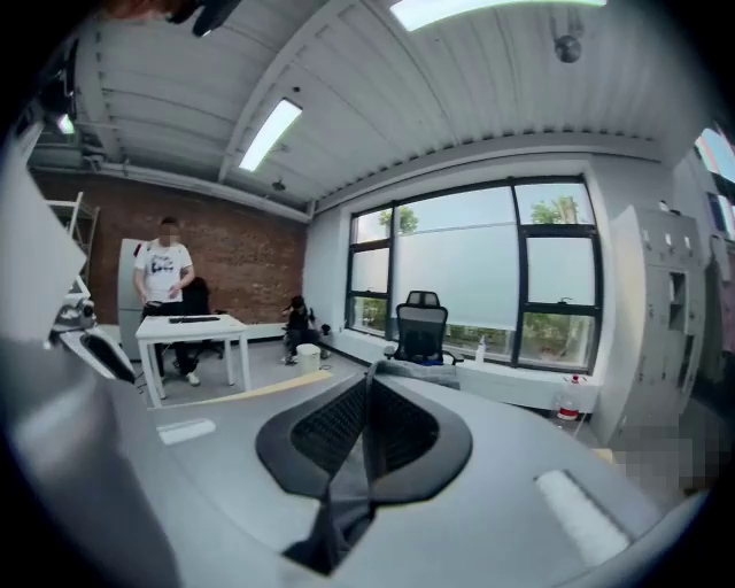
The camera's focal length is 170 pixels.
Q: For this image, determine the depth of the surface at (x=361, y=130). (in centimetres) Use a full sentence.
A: The surface at (x=361, y=130) appears at a camera distance of 149.0 cm.
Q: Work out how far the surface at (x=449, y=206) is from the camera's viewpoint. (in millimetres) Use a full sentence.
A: In this image, the depth of the surface at (x=449, y=206) is roughly 2066 mm.
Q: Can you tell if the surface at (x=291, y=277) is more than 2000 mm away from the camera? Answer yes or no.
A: Yes.
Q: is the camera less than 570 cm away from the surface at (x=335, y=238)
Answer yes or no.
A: Yes.
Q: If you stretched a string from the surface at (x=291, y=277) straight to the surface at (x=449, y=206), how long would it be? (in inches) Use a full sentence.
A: Taking depth into account, the surface at (x=291, y=277) and the surface at (x=449, y=206) are 121.3 in apart.
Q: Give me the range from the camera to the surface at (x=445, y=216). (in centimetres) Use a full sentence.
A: The surface at (x=445, y=216) appears at a camera distance of 210.4 cm.
